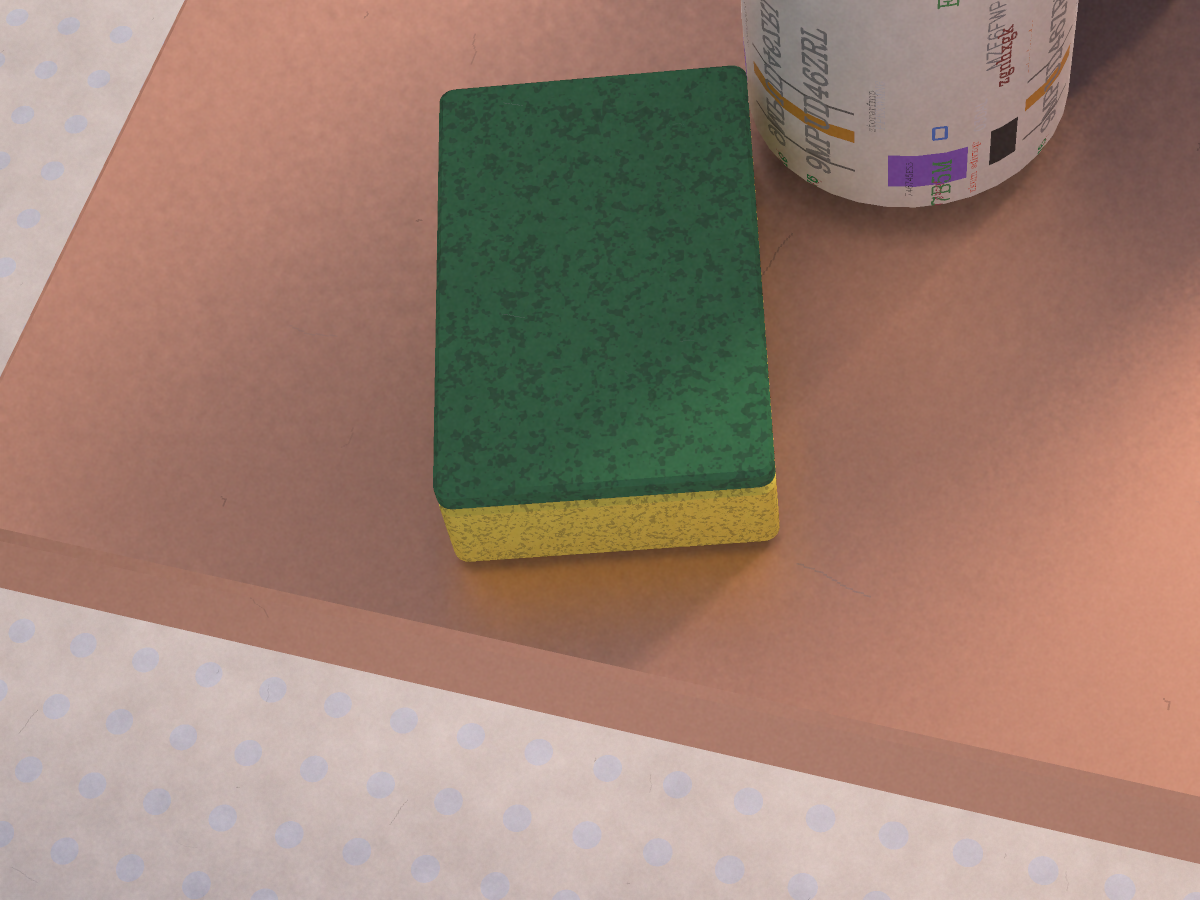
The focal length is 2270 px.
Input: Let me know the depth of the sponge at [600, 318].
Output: 45.6 cm.
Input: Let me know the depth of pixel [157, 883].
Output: 137.2 cm.
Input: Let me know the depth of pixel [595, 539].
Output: 45.5 cm.
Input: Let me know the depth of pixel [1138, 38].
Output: 51.5 cm.
